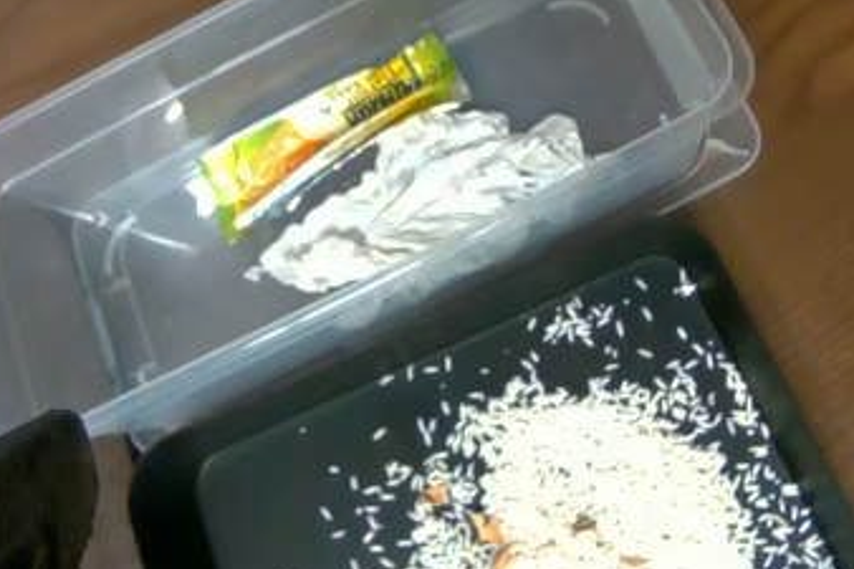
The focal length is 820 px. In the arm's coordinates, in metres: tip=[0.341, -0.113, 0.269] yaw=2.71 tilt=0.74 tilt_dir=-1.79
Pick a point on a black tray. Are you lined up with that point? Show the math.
Black tray: at (233, 489)
Spot straight below the gripper: (607, 450)
Offset right in the picture ≈ -0.171 m
Offset up in the picture ≈ -0.020 m
Picture right, in the arm's axes = (cos(yaw), sin(yaw)) = (cos(2.71), sin(2.71)) = (-0.908, 0.418)
Picture up, in the arm's axes = (-sin(yaw), cos(yaw)) = (-0.418, -0.908)
Move = offset right · picture right + offset up · picture up = -0.171 · (-0.908, 0.418) + (-0.020) · (-0.418, -0.908) = (0.164, -0.053) m
Goal = tip + move = (0.341, -0.113) + (0.164, -0.053) = (0.505, -0.166) m
Distance to move = √(0.164² + (-0.053)²) = 0.172 m
Lined up (within 0.02 m)? 0.172 ≥ 0.02, so no
